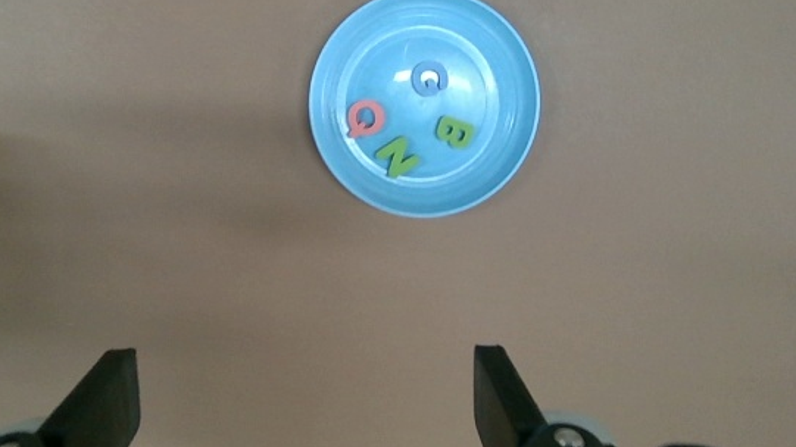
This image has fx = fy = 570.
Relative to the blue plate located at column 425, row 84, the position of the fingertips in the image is lower.
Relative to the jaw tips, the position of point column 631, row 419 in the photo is lower.
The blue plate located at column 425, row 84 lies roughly 37.2 centimeters from the fingertips.
